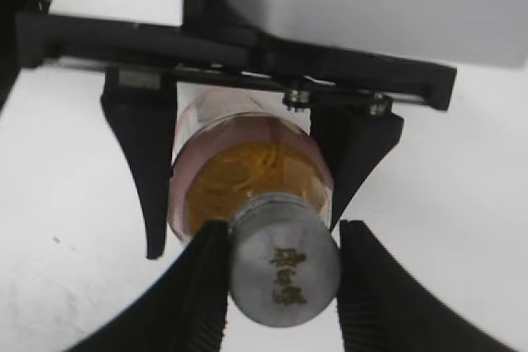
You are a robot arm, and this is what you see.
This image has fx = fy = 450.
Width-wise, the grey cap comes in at 25 millimeters.
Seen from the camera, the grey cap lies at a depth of 104 millimeters.
